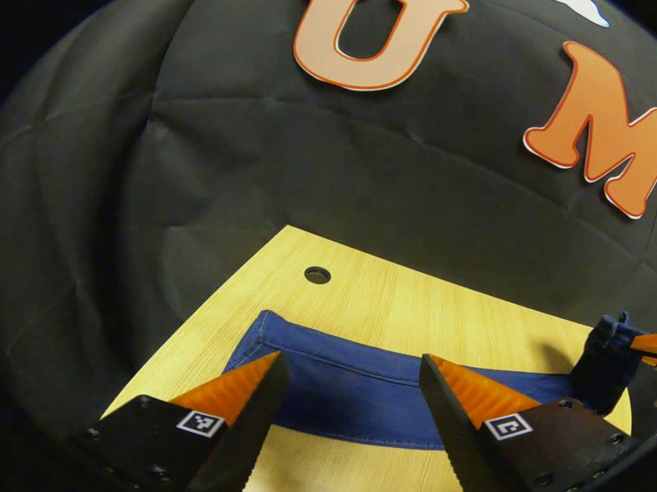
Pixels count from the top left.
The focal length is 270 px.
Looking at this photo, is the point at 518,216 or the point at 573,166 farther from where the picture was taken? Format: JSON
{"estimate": "point at 518,216"}

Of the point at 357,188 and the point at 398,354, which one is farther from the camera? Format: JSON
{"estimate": "point at 357,188"}

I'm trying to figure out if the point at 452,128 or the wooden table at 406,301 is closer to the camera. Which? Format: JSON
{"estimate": "point at 452,128"}

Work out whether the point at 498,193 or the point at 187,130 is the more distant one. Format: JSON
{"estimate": "point at 187,130"}

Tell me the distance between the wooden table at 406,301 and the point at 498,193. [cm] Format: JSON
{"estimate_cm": 32.0}

